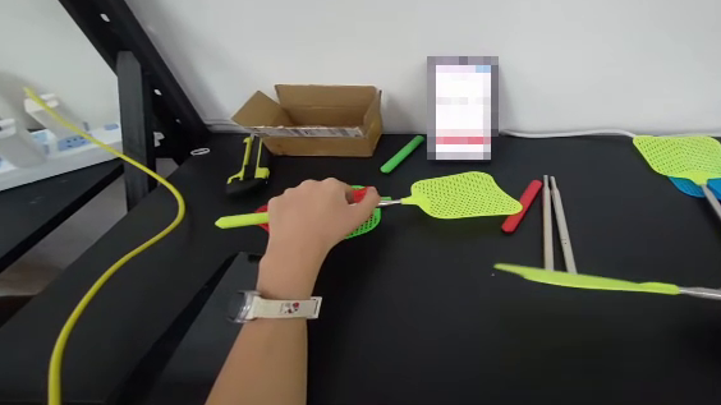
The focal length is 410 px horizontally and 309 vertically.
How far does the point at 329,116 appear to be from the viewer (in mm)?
582

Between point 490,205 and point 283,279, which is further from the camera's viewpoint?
point 490,205

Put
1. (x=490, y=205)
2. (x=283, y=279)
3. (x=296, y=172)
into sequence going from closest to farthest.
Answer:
(x=283, y=279) < (x=490, y=205) < (x=296, y=172)

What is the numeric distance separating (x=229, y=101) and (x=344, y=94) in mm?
168

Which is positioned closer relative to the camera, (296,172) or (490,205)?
(490,205)

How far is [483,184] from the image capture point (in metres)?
0.441

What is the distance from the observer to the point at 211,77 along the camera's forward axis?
0.566 metres

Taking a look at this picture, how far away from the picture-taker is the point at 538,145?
19.49 inches

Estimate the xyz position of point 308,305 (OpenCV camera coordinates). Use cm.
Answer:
(-3.1, 9.1, 32.2)

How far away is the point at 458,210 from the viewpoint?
39.6 cm

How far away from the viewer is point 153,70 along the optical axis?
1.737 ft

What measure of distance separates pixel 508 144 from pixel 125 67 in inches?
18.48

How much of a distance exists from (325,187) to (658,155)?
15.66 inches

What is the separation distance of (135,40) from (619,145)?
598 millimetres

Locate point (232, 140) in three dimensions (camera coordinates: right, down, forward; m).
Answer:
(-0.170, -0.117, 0.613)

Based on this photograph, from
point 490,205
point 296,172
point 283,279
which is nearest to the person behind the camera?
point 283,279

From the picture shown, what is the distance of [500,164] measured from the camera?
0.479m

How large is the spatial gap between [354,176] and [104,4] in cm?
34.6

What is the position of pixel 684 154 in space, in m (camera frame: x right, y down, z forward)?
(0.394, -0.070, 0.418)

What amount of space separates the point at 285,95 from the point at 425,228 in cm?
30.5

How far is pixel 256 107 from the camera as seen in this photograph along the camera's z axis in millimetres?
549

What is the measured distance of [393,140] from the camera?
557mm
